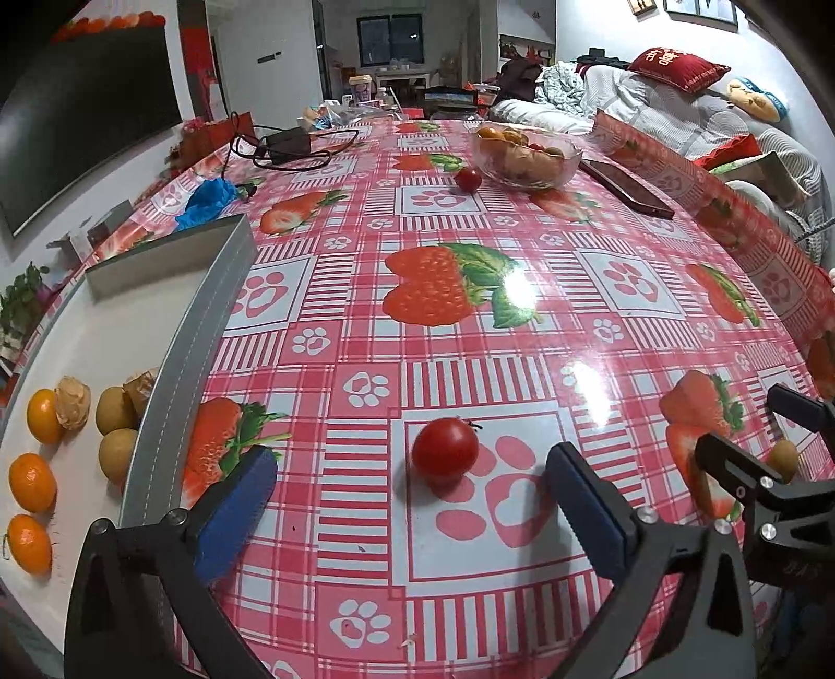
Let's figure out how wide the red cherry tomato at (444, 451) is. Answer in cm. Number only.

2.2

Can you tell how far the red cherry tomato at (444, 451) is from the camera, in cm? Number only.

9.8

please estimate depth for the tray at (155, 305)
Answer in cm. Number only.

18.5

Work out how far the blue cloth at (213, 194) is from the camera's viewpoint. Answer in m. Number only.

0.284

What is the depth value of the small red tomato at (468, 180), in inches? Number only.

10.2

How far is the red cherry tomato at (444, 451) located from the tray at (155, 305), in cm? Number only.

23.3

